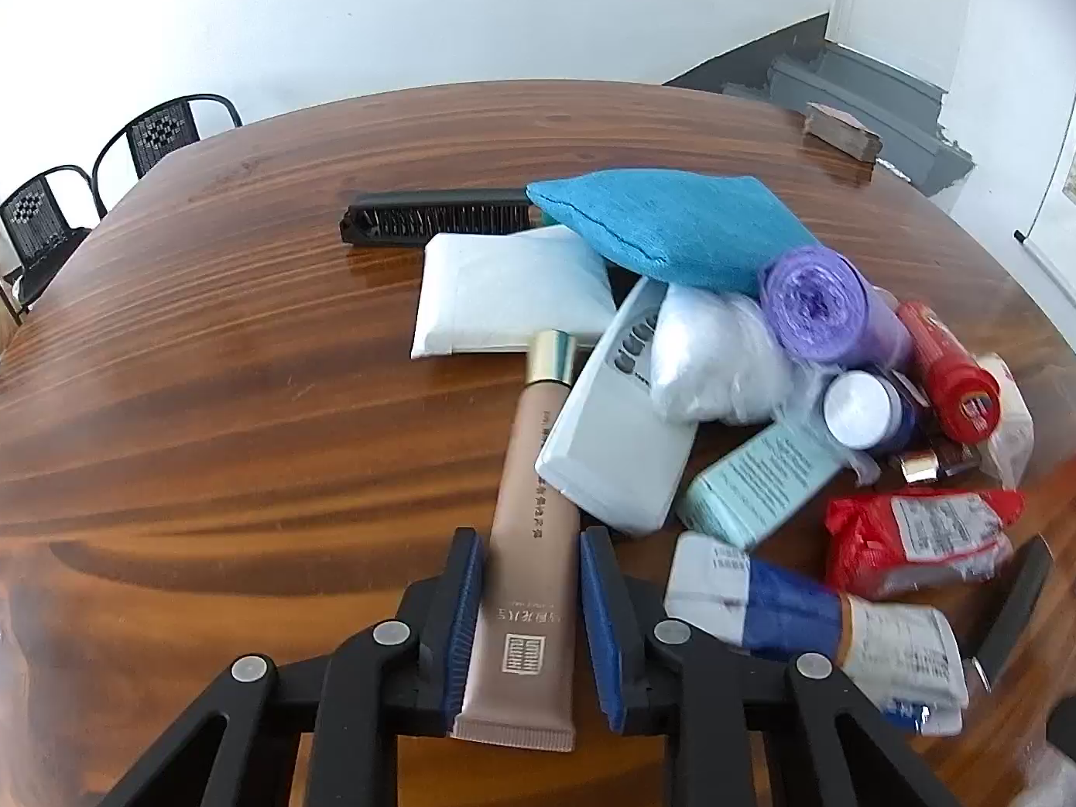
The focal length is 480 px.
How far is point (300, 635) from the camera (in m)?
0.105
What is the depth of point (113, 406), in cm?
16.0
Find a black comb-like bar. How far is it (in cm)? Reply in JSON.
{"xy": [433, 221], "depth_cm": 20.2}
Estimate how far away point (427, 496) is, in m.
0.129
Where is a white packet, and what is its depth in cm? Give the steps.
Pixel: (511, 291)
Edges: (419, 297), (609, 283)
Size in pixels = sqrt((609 - 419)^2 + (297 - 283)^2) = 191 px
Physical size ≈ 6.5 cm
Depth = focal length * physical size / size in pixels = 480 * 6.5 / 191 = 16.3 cm
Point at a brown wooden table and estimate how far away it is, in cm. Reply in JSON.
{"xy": [186, 407], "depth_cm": 15.6}
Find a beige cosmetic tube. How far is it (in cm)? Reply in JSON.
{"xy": [534, 562], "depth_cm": 10.8}
